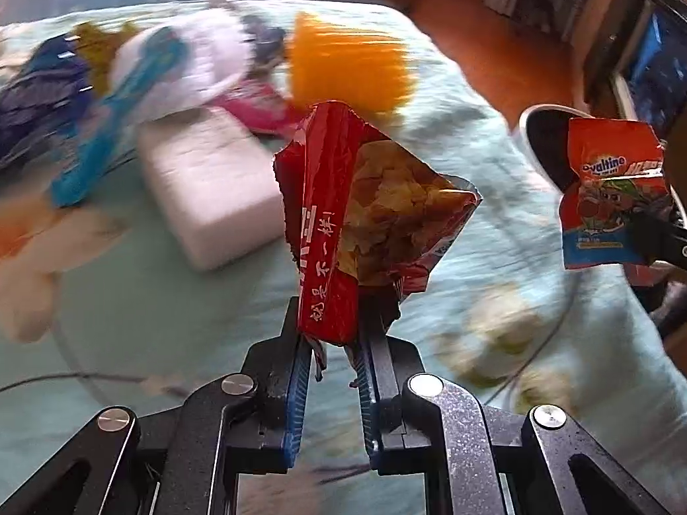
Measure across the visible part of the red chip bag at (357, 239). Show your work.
Real size ≈ 4.7 cm
Edge pixels: (281, 192), (426, 283)
Size in pixels = √((426 − 281)² + (283 − 192)²) = 171 px
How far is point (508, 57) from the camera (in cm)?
162.6
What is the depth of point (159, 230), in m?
0.17
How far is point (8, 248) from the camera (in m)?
0.15
